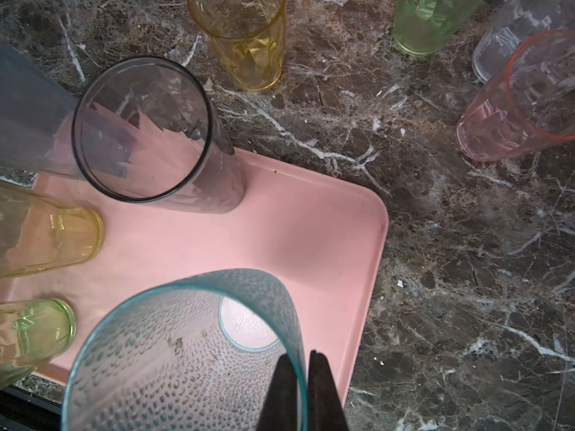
Looking through the camera, the spot at (x=130, y=34) is about 33 centimeters away.
The range from the camera to the spot at (x=509, y=146) is 22 centimeters.
Of the spot at (x=216, y=193) and the spot at (x=58, y=204), the one with the larger depth is the spot at (x=58, y=204).
